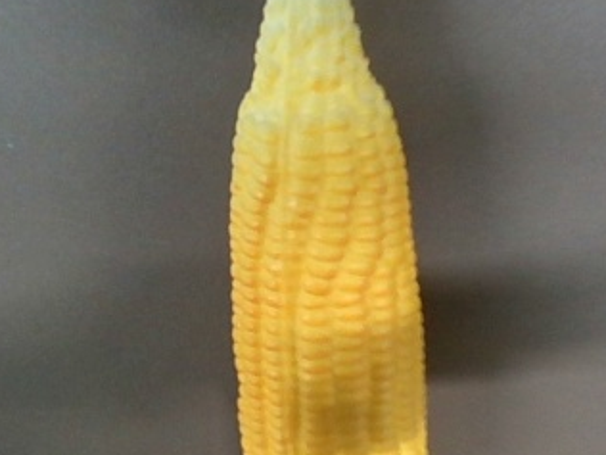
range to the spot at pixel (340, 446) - 18 centimeters.
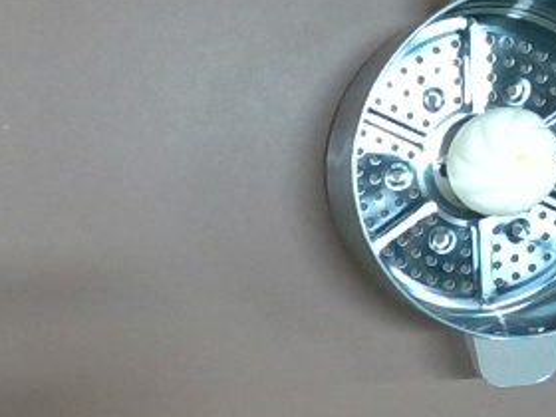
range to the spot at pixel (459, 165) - 60 centimeters.
